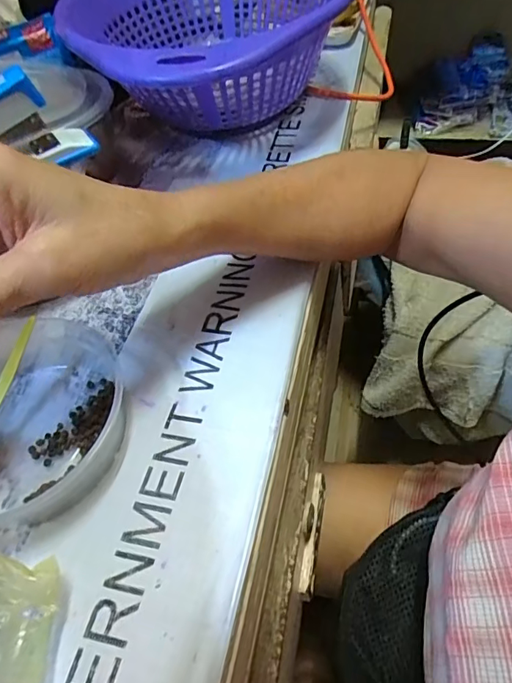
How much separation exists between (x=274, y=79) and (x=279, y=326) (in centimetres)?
22.0

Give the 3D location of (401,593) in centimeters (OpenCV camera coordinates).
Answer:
(10.9, 18.8, 35.0)

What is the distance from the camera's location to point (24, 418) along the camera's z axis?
0.282 meters

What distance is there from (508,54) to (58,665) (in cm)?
113.6

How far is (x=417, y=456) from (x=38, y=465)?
966 mm

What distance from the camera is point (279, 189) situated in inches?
10.63

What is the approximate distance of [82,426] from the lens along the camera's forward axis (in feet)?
0.873

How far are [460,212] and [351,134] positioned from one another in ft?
0.852

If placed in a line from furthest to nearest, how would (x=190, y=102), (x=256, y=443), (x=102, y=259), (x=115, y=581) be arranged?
(x=190, y=102) → (x=256, y=443) → (x=115, y=581) → (x=102, y=259)

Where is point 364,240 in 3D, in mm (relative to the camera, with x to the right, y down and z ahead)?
(74, -69, 310)

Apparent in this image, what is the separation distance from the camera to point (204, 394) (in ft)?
0.913

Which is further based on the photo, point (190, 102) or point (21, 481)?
point (190, 102)

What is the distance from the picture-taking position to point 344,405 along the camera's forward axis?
1.103m

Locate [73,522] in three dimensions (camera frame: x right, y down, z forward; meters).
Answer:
(-0.091, 0.090, 0.241)

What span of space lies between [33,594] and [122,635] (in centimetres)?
4.2

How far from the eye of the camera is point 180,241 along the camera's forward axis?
0.746ft

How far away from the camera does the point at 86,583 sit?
22.5cm

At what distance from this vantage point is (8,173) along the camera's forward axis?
18.5 centimetres

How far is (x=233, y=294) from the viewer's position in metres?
0.321

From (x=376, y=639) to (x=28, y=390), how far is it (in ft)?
0.955

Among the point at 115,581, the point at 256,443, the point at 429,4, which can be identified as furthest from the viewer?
the point at 429,4

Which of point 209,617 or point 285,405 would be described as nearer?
point 209,617

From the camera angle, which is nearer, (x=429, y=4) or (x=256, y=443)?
(x=256, y=443)
